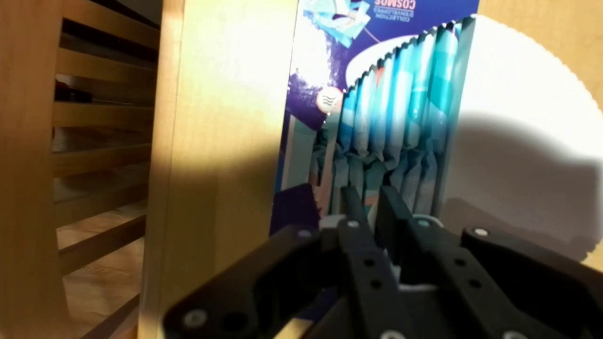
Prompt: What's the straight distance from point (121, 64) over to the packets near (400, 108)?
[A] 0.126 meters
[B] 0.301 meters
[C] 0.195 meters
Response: B

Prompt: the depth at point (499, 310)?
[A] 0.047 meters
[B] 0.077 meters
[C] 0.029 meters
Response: B

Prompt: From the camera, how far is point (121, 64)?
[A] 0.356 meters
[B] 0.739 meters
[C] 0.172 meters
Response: A

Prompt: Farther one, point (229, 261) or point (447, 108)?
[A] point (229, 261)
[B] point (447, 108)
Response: A

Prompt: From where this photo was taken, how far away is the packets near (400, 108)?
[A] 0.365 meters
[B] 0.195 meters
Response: B

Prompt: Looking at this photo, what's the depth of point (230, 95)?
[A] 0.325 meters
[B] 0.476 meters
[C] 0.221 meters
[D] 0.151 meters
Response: A

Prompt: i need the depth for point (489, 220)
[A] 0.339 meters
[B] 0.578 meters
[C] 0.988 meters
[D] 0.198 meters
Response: D

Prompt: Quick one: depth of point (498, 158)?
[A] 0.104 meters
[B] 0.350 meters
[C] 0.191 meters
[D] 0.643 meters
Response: C

